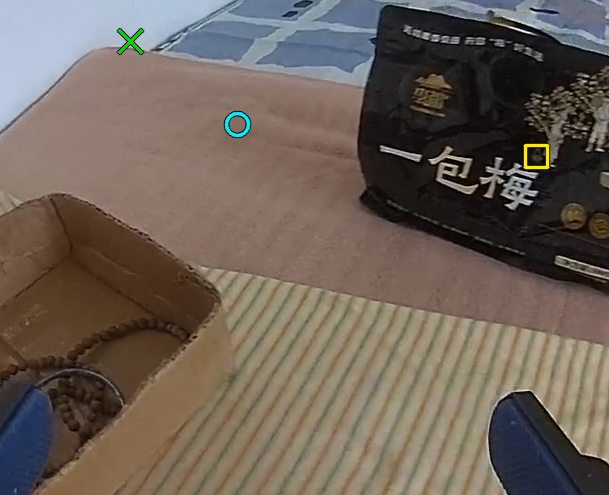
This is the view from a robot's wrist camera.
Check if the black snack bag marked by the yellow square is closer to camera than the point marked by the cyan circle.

Yes

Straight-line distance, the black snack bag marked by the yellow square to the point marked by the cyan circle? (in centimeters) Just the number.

28.4

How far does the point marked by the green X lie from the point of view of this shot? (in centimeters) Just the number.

70.6

